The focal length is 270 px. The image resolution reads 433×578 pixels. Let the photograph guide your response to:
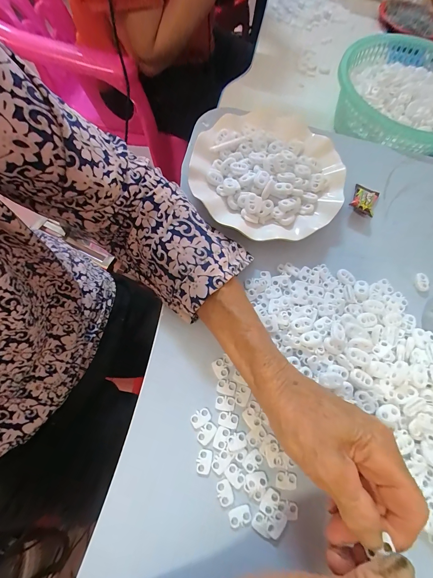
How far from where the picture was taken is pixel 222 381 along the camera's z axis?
0.256 metres

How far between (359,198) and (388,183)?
7.4 centimetres

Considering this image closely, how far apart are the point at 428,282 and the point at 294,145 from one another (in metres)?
0.229

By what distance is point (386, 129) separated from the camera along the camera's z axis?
403mm

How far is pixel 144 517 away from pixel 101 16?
0.774m

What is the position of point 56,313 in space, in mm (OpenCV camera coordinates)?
(-197, 30, 331)

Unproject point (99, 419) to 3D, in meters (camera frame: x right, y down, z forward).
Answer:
(-0.199, 0.222, 0.457)

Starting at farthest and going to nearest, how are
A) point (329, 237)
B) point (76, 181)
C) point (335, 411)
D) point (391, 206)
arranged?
point (391, 206), point (329, 237), point (76, 181), point (335, 411)

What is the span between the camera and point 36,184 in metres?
0.199

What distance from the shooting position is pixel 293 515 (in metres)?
0.224

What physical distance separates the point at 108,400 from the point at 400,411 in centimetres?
42.7

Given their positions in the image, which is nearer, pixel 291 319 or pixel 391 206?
pixel 291 319

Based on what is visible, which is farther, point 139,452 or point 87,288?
point 87,288

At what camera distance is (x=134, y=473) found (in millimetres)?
226

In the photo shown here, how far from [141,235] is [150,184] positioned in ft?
0.155

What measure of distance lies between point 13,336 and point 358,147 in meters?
0.477

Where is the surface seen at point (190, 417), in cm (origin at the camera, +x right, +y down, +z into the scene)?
(-2.4, 11.7, 24.4)

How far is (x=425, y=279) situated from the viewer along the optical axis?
0.310m

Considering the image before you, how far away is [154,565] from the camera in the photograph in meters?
0.204

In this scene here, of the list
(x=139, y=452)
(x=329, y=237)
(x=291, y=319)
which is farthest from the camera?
(x=329, y=237)

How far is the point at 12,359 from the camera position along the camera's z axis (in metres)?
0.269

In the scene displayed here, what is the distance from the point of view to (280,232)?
0.992 ft
